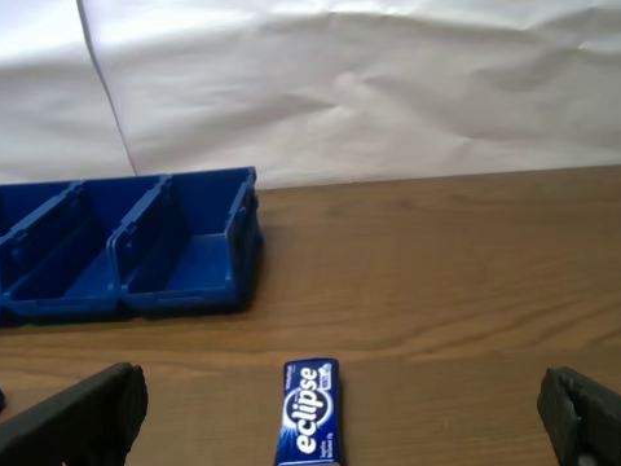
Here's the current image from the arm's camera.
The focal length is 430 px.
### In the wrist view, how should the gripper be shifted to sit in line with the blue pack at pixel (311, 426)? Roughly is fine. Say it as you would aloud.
left two centimetres, then down fifteen centimetres

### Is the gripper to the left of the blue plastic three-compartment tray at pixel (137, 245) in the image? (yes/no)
no

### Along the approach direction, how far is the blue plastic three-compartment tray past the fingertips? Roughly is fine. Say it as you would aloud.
twenty-five centimetres

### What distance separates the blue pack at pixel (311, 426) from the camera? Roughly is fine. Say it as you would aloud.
twenty-five centimetres

